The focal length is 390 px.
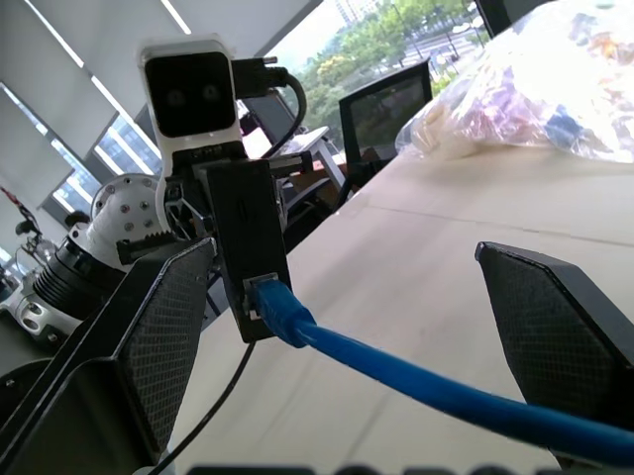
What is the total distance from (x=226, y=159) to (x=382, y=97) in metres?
1.144

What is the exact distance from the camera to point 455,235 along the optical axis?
1.343 ft

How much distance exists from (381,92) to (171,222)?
3.831 feet

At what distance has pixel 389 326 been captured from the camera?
1.155 ft

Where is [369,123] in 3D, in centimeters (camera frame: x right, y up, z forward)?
(19.5, 38.2, 130.0)

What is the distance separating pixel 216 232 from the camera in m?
0.147

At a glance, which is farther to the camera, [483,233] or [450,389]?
[483,233]

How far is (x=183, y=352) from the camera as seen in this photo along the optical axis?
0.258 ft

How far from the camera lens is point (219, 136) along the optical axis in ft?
0.675

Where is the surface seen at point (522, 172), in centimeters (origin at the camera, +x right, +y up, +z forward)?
(23.0, 7.1, 42.4)

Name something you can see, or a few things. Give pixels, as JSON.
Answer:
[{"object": "thin bright-blue Ethernet cable", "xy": [397, 371]}]

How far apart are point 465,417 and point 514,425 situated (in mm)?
10

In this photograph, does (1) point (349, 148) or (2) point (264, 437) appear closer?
(2) point (264, 437)

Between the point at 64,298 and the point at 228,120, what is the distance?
6.32 inches

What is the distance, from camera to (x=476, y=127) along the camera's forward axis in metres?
0.508

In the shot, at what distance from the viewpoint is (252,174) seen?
5.77 inches

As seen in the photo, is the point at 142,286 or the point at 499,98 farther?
the point at 499,98

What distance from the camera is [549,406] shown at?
0.239 ft
